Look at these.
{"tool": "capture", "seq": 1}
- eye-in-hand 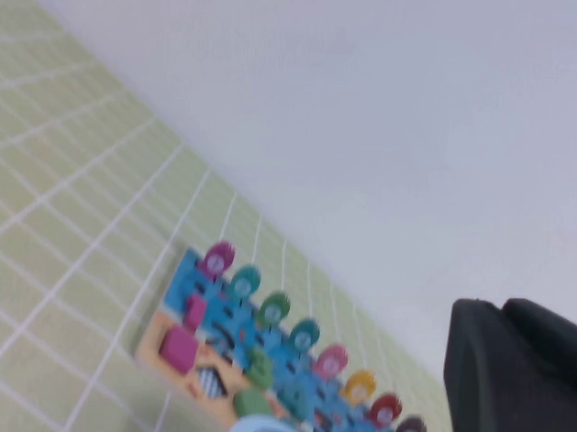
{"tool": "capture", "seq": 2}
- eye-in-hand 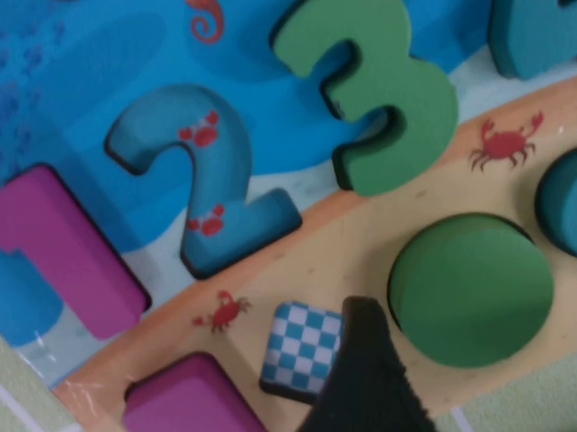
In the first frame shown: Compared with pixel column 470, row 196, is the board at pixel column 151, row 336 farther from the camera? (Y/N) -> N.
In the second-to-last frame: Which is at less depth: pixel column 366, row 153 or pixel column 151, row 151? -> Pixel column 151, row 151.
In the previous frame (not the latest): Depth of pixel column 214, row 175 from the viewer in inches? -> Approx. 30.7 in.
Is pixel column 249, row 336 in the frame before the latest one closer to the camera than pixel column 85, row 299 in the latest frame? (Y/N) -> N.
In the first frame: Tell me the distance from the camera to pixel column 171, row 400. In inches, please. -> Approx. 14.2 in.
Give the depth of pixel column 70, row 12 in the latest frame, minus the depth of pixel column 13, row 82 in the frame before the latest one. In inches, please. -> -16.6 in.
